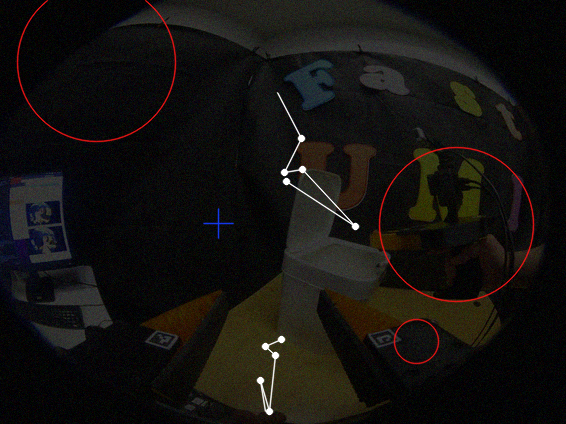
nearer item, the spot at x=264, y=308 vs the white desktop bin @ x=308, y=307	white desktop bin @ x=308, y=307
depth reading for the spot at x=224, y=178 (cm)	73.8
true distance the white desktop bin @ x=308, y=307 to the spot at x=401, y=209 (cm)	51.1
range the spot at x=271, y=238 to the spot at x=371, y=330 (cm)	73.3
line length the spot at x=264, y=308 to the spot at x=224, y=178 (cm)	57.9
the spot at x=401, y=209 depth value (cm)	58.7
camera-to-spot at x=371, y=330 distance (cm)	7.7
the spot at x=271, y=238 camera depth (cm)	80.2
